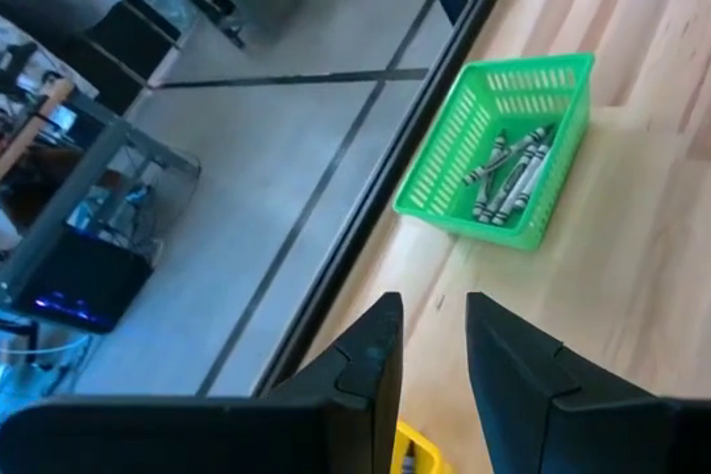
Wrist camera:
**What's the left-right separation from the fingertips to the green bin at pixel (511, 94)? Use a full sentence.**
Measured left/right from the fingertips, the green bin sits 8.6 cm to the right.

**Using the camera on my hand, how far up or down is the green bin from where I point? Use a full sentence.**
The TCP, moving up or down in the tool frame to center on the green bin, needs to go 4.9 cm up.

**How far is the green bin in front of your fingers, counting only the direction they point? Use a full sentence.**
Projected onto the approach axis, the distance from the fingertips to the green bin comes to 29.3 cm.

